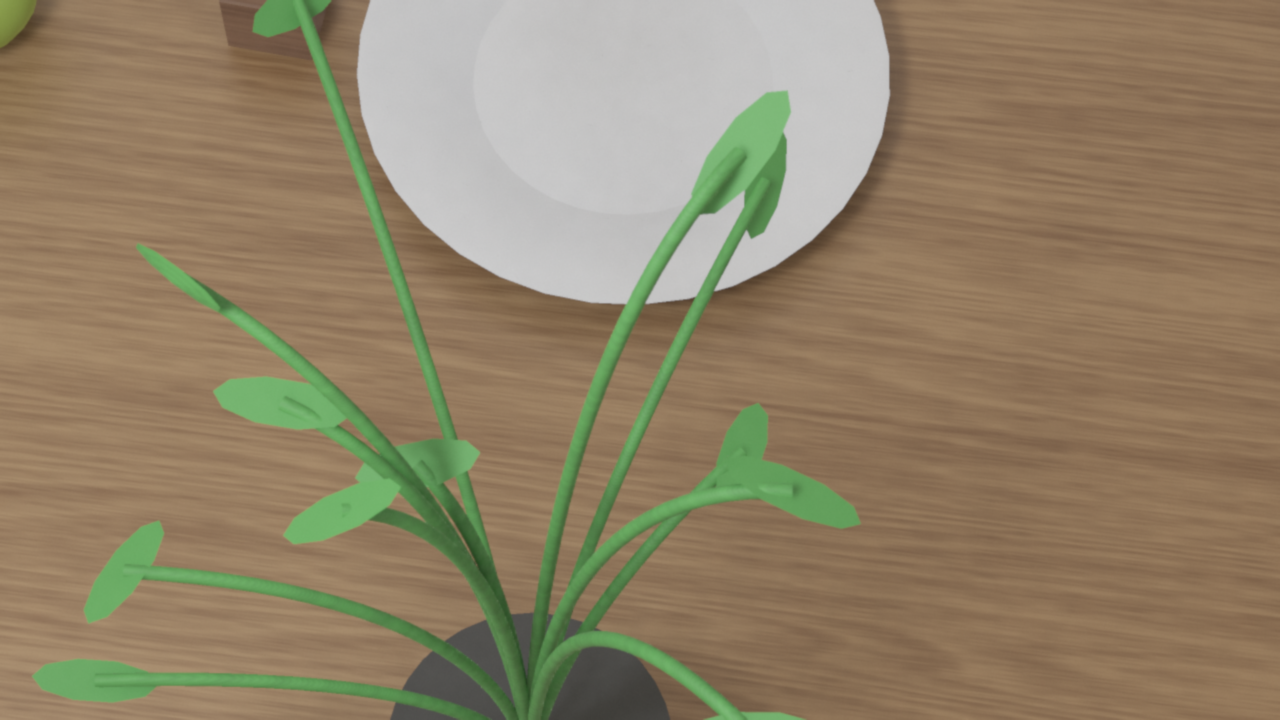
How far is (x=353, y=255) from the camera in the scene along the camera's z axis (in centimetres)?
99.4

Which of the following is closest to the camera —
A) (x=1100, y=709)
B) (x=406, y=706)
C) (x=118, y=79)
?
(x=406, y=706)

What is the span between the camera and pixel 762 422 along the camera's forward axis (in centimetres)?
77.4

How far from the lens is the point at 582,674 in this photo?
84.2cm

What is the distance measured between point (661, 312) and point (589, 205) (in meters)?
0.05

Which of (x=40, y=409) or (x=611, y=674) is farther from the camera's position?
(x=40, y=409)

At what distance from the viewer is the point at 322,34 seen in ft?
3.39

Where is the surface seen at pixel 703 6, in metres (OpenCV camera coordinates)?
(0.025, -0.139, 1.040)

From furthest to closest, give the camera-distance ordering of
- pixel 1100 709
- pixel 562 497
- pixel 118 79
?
pixel 118 79
pixel 1100 709
pixel 562 497

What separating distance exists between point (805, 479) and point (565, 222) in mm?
384

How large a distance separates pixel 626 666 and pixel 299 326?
0.21 m

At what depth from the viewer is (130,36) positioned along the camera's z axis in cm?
103.1

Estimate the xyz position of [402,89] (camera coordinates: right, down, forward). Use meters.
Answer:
(-0.091, -0.103, 1.009)

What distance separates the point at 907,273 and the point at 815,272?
0.114ft

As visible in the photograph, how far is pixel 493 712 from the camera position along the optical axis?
32.91 inches

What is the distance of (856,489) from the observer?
37.80 inches

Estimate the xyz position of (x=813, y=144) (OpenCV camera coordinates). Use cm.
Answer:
(6.6, -8.2, 100.7)

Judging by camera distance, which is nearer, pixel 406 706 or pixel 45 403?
pixel 406 706

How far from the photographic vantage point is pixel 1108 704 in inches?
36.56

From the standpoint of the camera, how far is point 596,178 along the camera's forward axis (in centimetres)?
100.6

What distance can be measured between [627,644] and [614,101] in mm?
410

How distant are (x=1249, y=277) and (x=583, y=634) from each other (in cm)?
41.8
